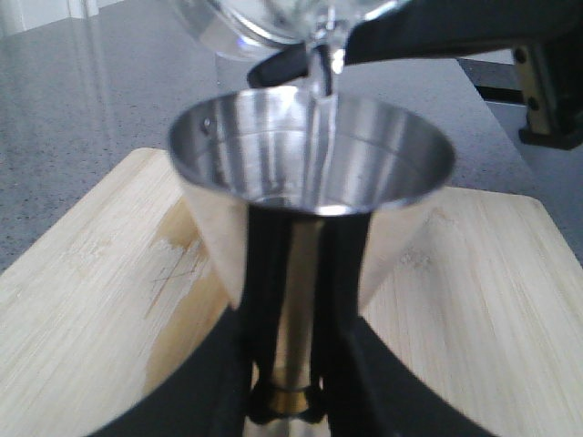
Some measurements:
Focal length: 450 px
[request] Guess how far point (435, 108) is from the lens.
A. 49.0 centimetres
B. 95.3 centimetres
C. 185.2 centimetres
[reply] A
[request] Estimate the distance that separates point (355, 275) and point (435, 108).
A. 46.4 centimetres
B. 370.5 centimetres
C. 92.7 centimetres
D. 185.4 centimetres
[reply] A
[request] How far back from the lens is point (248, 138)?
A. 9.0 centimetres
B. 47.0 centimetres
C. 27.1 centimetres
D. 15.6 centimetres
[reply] A
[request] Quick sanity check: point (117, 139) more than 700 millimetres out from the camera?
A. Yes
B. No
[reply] B
